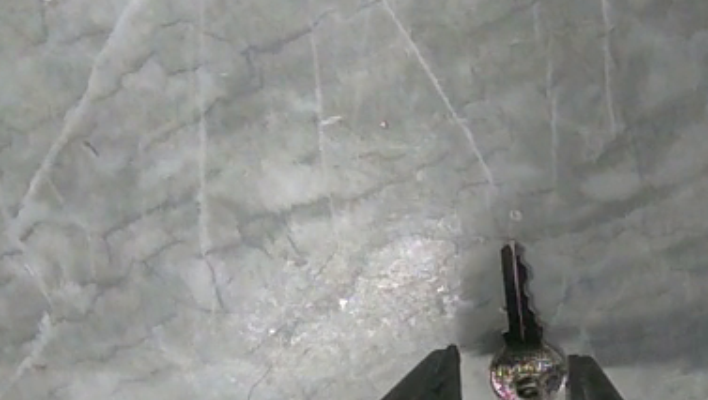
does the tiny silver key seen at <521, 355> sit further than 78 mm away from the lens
Yes
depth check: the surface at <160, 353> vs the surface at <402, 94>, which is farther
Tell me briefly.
The more distant is the surface at <160, 353>.
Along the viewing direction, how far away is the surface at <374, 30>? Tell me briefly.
Around 140 mm.
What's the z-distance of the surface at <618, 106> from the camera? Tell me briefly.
Roughly 131 mm from the viewpoint.
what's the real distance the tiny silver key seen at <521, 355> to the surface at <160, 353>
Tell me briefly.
75 mm or so.
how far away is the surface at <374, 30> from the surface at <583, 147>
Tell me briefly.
They're about 40 mm apart.
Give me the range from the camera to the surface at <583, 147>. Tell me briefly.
Roughly 135 mm from the viewpoint.
